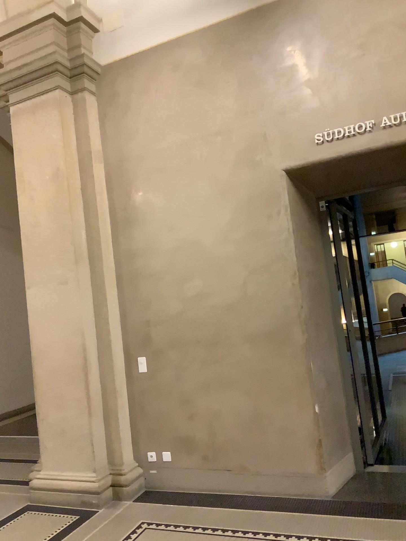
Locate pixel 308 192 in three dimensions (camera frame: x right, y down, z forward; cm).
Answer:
(98, -66, 412)

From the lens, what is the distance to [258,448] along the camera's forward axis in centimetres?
387

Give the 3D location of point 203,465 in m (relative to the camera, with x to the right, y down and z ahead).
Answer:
(0.01, 1.82, 4.07)

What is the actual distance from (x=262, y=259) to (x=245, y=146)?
3.38ft

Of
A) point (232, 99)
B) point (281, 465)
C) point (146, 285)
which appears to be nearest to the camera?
point (281, 465)

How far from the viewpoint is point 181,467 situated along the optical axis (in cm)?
415

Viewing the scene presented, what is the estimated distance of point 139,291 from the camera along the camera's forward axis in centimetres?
438

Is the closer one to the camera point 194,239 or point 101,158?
point 194,239

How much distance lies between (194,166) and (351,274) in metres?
1.85

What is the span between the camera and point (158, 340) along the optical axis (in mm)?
4293

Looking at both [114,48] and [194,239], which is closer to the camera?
[194,239]

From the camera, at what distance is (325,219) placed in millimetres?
4344

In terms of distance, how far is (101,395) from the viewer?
13.9 feet

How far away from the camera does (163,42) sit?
14.3 feet

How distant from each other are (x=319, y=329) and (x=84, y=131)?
299 centimetres

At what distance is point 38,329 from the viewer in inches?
173

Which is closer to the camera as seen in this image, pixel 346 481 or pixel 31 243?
pixel 346 481

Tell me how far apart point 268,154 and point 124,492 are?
3.32m

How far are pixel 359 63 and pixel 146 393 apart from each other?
11.3ft

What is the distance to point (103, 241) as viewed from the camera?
4496mm

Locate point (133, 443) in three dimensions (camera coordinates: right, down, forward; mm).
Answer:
(-660, 1720, 4312)

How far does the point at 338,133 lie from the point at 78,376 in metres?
3.17

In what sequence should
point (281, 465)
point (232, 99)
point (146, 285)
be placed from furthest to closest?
point (146, 285) → point (232, 99) → point (281, 465)
